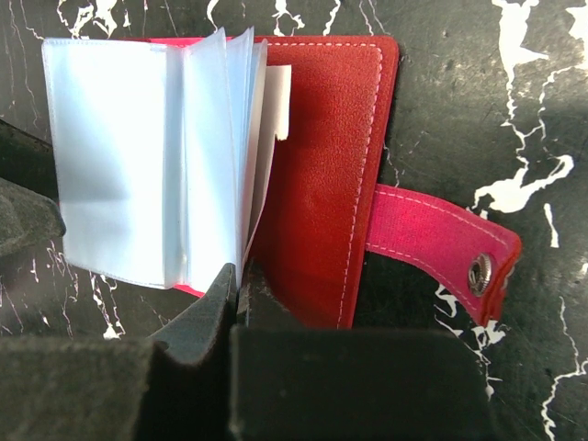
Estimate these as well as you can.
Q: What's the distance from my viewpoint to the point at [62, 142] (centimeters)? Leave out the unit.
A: 15.4
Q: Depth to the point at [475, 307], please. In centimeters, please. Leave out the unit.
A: 11.2
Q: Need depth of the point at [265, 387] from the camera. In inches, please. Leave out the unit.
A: 1.2
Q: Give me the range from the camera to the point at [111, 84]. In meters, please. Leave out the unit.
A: 0.140
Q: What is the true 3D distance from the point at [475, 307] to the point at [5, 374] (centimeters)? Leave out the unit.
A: 11.1
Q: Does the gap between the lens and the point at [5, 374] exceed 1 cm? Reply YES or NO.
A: YES
